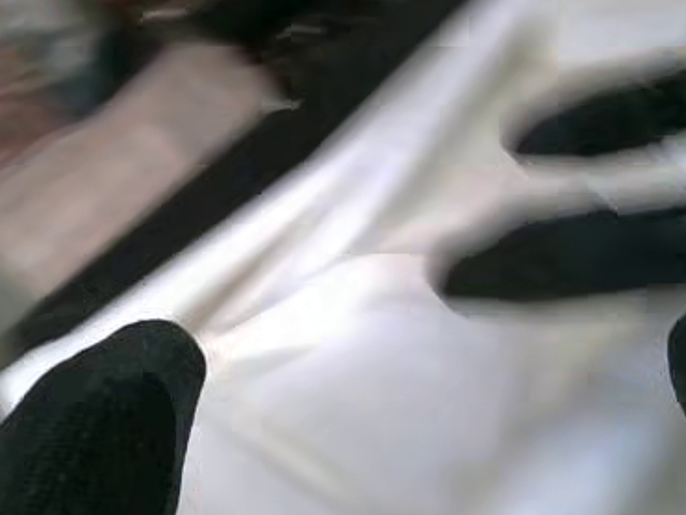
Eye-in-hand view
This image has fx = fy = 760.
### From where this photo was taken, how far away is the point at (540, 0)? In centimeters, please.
47.1cm.

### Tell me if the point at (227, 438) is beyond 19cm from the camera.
Yes.

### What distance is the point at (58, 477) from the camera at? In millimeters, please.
67mm.

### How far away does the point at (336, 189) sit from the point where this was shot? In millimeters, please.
457mm.

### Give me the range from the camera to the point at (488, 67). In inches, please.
18.1in.

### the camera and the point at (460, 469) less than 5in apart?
No.

